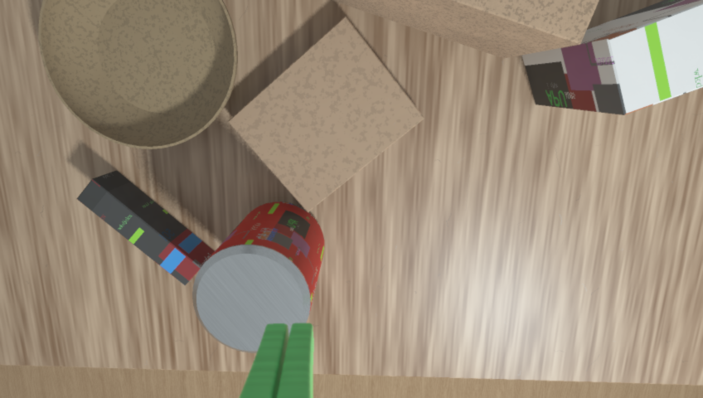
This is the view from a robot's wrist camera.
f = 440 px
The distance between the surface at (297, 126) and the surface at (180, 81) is 3.8 in.
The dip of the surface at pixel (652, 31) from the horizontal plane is 0°.
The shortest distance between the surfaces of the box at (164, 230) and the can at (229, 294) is 0.8 in.
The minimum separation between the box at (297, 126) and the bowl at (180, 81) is 0.4 in.
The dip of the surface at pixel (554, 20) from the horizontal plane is 0°.
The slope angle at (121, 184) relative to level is 90°.
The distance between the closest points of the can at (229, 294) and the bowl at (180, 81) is 2.8 in.
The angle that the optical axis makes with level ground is 75°.
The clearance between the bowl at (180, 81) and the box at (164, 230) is 1.3 in.
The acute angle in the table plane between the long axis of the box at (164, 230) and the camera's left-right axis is 43°.
